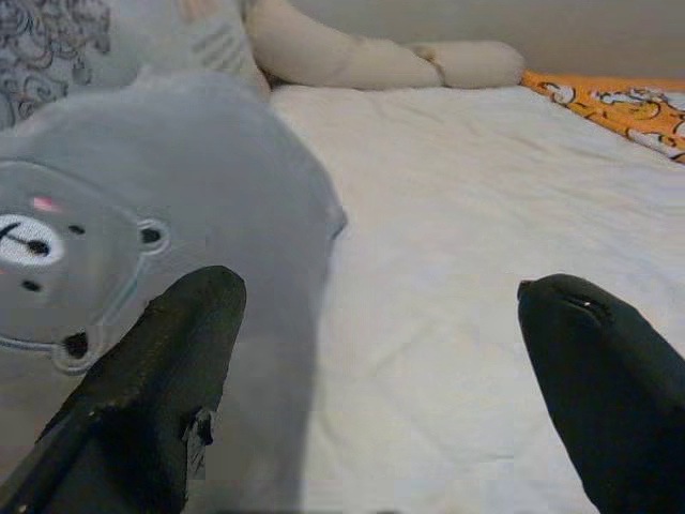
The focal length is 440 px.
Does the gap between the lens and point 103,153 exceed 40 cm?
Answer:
no
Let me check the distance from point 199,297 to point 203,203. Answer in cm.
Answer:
16.6
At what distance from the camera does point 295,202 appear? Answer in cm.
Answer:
33.2
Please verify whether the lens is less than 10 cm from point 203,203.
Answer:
no
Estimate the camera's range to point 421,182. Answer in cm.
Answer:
65.2
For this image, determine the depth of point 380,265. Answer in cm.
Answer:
46.9
